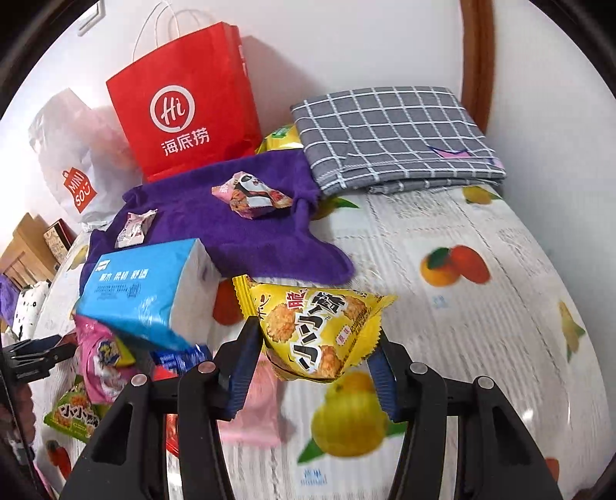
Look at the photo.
1. distance camera the point at [318, 97]
Use mm.
353 mm.
2. Give me the range from the camera to the point at [358, 205]. Use mm.
281 mm.
3. Estimate how far from the lens the point at [198, 276] is. Use mm.
188 mm.
4. Judging from the image, how far is the point at [198, 276] from the point at [300, 139], in mm?
262 mm.
5. Which has more distance from the camera: the point at [397, 269] or the point at [317, 105]?
The point at [317, 105].
6. 200 mm: is the point at [300, 139] farther than that from the camera? Reply YES or NO.
YES.
7. What distance separates the point at [248, 417] from the camera, in mm?
129 mm.
